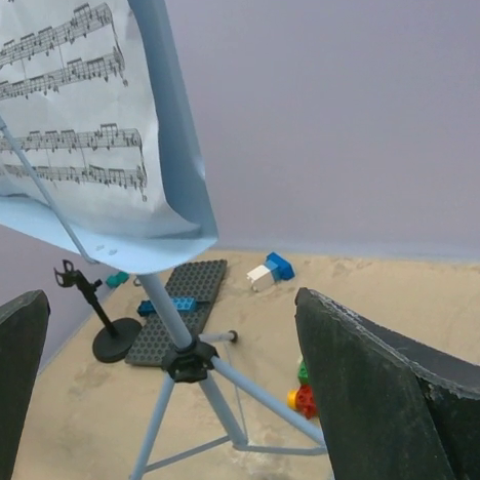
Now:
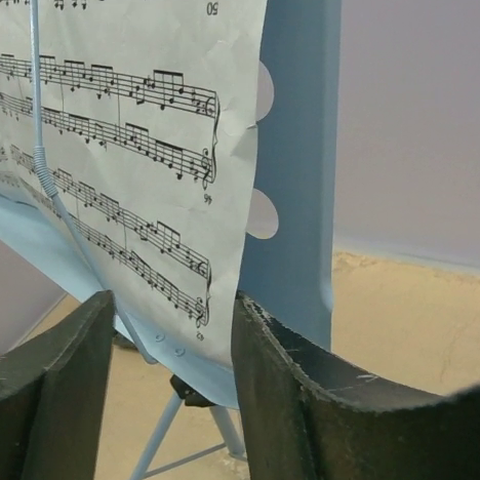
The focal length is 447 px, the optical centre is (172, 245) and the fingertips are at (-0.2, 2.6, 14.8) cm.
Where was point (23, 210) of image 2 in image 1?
[14, 200]
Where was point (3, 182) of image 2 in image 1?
out of view
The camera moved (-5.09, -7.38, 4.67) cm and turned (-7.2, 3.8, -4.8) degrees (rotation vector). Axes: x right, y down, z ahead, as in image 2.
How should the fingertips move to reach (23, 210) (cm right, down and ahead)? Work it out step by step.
Same point in image 1: (14, 200)
Lens distortion: small
Corrected for the turn = (14, 200) rotated by (7.2, -3.8, 4.8) degrees = (-17, 125)
Disparity in y = 125 − 210 = -85 px
Pixels from centre = 125 − 245 = -120 px
Depth = (focal length × move down − pixels from centre × move ahead) / disparity = (447 × (-7.38) − (-120) × 4.67) / (-85) = (-3298.86 − (-560.4)) / (-85) = -2738.46 / (-85) = 32.2 cm
Right of the camera = (x − centre x) × depth / focal length = (23 − 172) × 32.2 / 447 = -10.7 cm
Down from the camera = (y − centre y) × depth / focal length = (210 − 245) × 32.2 / 447 = -2.5 cm
Offset = (right, down, depth) − fingertips = (-10.7, -2.5, 32.2) − (-0.2, 2.6, 14.8) = (-10.5, -5.1, 17.4) cm
Between the fingers? no
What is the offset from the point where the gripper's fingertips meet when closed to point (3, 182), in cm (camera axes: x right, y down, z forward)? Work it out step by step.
Same point in image 1: out of view, so can't triangulate
Depth by eye ≈ 30.8 cm
Right of the camera = (x − centre x) × depth / focal length = (3 − 172) × 30.8 / 447 = -11.6 cm
Down from the camera = (y − centre y) × depth / focal length = (182 − 245) × 30.8 / 447 = -4.3 cm
Offset = (right, down, depth) − fingertips = (-11.6, -4.3, 30.8) − (-0.2, 2.6, 14.8) = (-11.4, -6.9, 16.0) cm
Between the fingers? no
